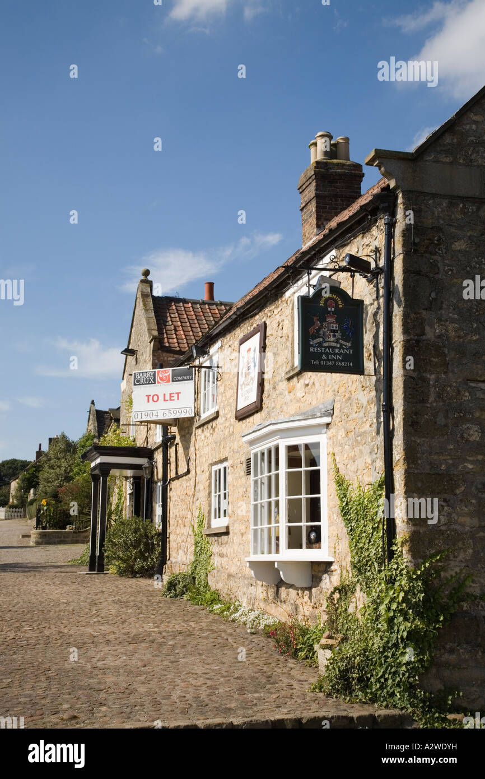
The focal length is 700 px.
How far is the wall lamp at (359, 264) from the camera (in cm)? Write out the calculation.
Endpoints: (343, 258), (371, 270)
Real span ~ 32.5 cm
Apparent span = sqrt((371 - 343)**2 + (270 - 258)**2) = 30 px
Depth = focal length * real span / apparent span = 700 * 32.5 / 30 = 758.3 cm
